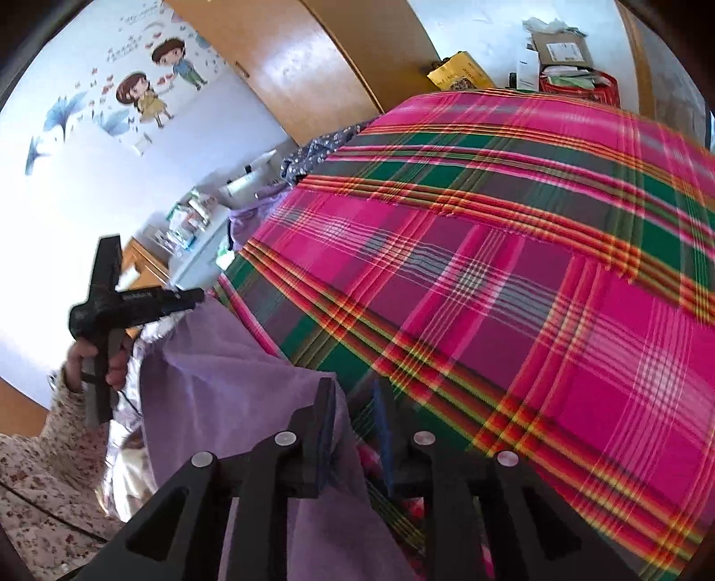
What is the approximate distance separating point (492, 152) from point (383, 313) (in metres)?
0.202

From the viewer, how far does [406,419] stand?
0.302 feet

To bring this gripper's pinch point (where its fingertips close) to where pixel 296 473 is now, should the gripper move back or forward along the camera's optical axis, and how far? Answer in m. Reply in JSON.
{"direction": "back", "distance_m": 0.059}

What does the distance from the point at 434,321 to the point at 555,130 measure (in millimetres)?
266

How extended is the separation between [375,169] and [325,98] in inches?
34.12

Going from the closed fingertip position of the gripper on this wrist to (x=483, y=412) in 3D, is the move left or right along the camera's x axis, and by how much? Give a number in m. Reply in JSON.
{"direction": "right", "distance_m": 0.064}

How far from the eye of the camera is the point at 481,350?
0.458 ft

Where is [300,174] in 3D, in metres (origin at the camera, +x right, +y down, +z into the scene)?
(-0.096, -0.246, 0.433)

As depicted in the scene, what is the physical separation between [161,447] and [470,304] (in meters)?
0.317

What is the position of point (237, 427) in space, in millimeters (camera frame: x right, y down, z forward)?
(-93, 90, 189)

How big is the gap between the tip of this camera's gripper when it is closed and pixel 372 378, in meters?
0.038

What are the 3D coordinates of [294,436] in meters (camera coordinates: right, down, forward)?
(-0.020, 0.039, 0.081)

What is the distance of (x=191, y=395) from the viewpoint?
239 mm

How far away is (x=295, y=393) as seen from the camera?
17.2 cm

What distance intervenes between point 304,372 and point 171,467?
186 millimetres

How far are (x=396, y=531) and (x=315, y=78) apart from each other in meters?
1.204

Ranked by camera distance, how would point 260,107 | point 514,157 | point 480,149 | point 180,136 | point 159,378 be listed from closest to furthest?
point 514,157 → point 480,149 → point 159,378 → point 180,136 → point 260,107

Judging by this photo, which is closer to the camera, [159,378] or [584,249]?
[584,249]

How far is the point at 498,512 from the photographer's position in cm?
5.3

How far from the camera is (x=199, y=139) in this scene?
1.109 m

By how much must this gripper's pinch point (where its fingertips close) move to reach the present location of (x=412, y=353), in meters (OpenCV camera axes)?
(0.034, -0.013, 0.032)

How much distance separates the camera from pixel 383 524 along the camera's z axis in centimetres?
11.0

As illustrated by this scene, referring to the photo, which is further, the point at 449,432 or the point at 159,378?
the point at 159,378

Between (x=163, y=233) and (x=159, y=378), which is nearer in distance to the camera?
(x=159, y=378)

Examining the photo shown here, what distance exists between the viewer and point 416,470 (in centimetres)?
7.2

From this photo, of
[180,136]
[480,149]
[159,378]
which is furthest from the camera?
[180,136]

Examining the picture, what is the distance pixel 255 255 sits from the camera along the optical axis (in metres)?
0.336
